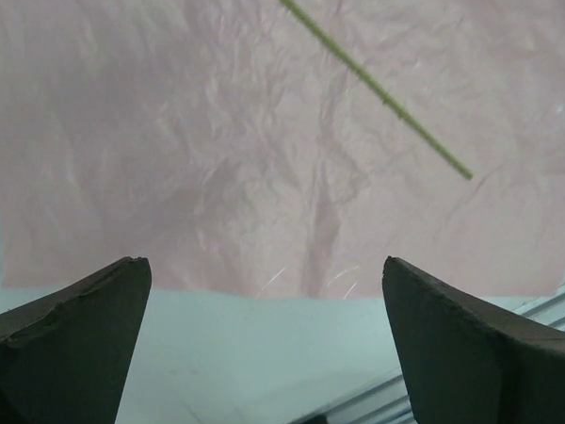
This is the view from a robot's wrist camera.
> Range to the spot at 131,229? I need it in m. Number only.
0.345
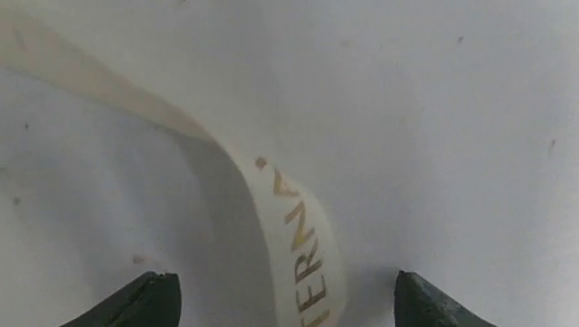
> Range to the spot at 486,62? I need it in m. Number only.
0.129
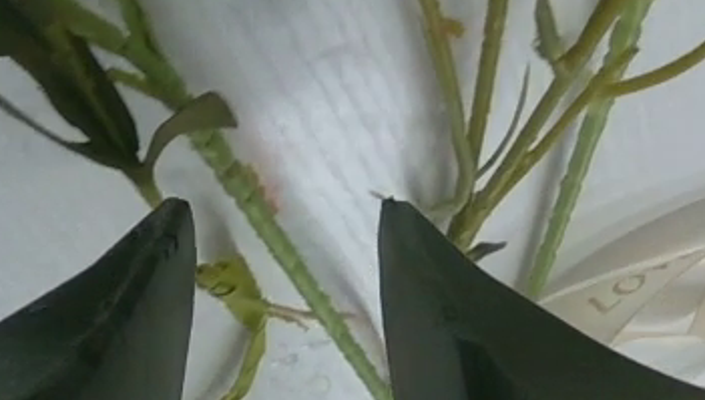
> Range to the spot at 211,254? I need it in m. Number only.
0.210
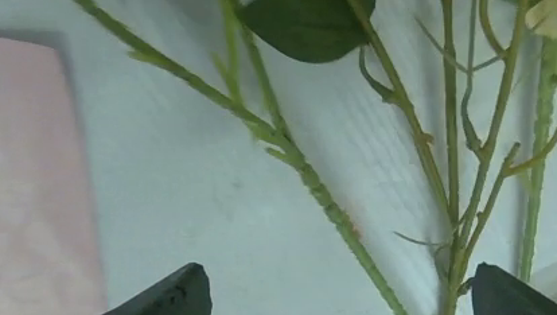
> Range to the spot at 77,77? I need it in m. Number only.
0.213
